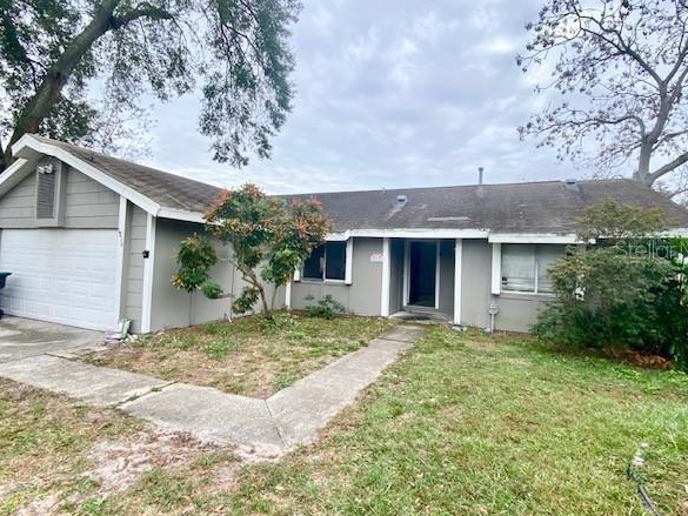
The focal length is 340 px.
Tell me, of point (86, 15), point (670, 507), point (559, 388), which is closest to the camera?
point (670, 507)

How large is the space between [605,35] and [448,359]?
15612 millimetres

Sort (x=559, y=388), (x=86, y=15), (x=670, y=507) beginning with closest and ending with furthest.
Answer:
(x=670, y=507) < (x=559, y=388) < (x=86, y=15)

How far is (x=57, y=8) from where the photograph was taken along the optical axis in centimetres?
1029

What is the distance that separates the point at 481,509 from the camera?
7.51ft

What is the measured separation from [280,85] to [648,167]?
1621 cm

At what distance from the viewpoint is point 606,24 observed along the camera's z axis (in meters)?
13.0

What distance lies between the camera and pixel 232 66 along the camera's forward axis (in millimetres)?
12572

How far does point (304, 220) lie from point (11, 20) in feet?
37.5

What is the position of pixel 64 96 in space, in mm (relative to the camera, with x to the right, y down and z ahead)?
(-10210, -5898, 12450)

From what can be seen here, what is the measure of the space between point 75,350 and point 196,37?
11.5 metres

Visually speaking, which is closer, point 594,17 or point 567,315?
point 567,315

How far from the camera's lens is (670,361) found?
232 inches

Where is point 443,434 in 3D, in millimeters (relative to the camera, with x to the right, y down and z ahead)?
(972, 1703, 3322)

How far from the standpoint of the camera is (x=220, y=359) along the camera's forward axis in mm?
5826

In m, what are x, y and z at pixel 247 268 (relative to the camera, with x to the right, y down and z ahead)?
(-2.30, 0.25, 8.20)

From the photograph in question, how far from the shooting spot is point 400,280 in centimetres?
1138

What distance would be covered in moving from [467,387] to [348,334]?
3662 mm

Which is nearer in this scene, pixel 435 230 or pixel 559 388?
pixel 559 388

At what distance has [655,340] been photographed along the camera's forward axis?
6.15 m

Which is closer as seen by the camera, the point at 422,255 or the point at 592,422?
the point at 592,422

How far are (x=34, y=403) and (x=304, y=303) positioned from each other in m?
7.67

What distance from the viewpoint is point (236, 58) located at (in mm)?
12515
